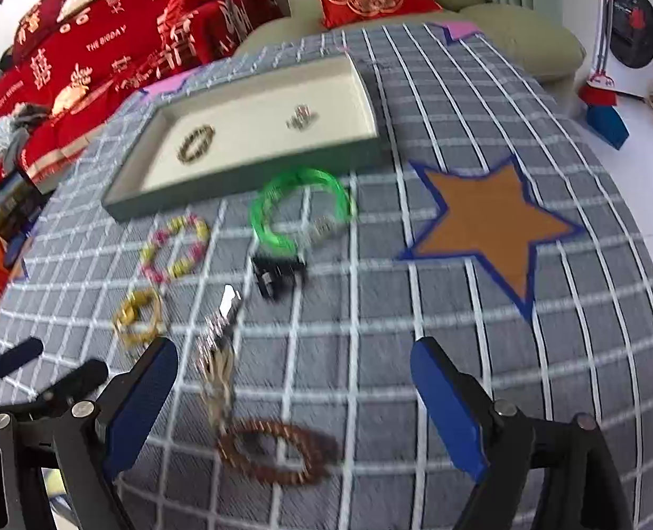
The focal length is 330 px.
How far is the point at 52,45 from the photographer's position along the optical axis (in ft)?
3.49

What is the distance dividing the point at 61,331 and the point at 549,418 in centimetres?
40.6

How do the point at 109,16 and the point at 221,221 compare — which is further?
the point at 109,16

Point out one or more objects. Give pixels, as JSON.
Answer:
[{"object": "brown bracelet", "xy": [278, 452]}]

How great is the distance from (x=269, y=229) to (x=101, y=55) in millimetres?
1858

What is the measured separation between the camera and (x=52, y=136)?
1050 millimetres

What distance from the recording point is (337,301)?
8.18 inches

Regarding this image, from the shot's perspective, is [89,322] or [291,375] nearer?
[291,375]

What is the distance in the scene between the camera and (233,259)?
0.24 m

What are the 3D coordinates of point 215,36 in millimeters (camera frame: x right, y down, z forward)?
(-325, -710, 778)

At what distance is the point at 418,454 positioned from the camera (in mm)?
148

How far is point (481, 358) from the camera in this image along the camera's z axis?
0.554 ft

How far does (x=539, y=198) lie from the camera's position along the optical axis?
0.22 metres

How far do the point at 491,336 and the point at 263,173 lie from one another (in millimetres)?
213

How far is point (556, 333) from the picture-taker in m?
0.16

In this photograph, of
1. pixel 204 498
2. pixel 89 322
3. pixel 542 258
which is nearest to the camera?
pixel 204 498

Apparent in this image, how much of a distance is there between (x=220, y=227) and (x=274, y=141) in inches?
4.49

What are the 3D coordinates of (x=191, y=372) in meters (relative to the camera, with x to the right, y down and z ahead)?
(-0.089, 0.074, 0.198)
